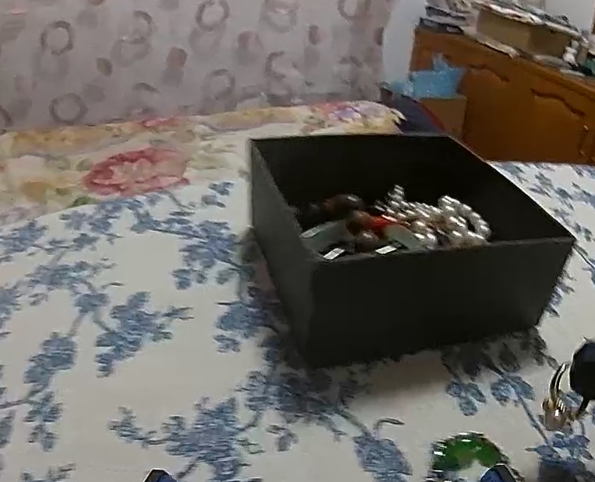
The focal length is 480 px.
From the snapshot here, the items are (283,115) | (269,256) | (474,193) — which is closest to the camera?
(269,256)

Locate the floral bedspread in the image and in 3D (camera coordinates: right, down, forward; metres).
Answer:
(36, 366), at (-0.122, 0.052, 0.194)

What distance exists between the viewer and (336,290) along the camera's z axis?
0.173m

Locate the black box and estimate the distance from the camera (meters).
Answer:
(432,295), 0.189 meters

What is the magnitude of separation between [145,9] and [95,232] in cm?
181.8

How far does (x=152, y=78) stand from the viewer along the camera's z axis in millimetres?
1909

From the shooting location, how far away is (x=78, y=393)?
7.16 inches

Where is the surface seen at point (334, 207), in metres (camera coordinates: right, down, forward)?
(0.021, -0.019, 0.272)

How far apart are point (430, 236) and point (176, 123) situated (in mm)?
1211

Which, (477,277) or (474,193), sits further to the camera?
(474,193)

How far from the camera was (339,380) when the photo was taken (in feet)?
0.633

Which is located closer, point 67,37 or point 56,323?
point 56,323

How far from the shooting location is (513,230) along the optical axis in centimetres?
23.8

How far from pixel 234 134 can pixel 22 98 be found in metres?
1.131

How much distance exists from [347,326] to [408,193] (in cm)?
14.4

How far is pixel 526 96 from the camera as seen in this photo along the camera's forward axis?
1582 millimetres

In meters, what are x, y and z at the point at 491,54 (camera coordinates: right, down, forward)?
(0.744, -0.787, 1.717)

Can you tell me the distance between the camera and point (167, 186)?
1.002 m

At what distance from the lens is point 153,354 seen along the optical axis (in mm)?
202
